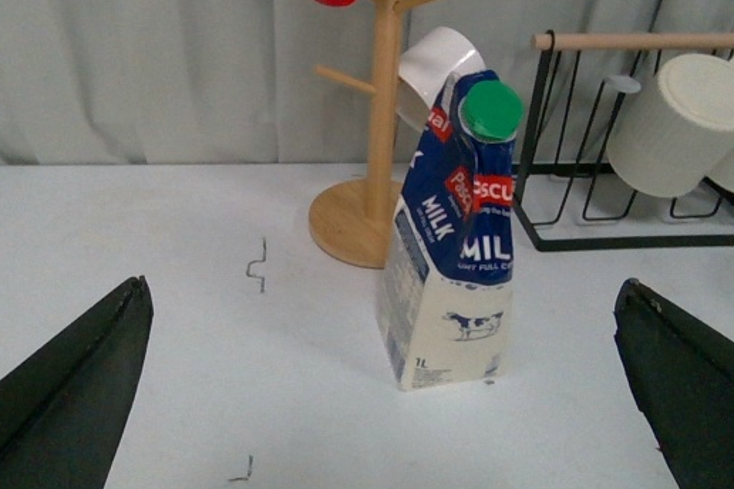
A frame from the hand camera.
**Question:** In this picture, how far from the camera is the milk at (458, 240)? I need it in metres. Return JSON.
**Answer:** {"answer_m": 0.306}

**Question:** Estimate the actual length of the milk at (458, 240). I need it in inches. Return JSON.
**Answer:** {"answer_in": 9.3}

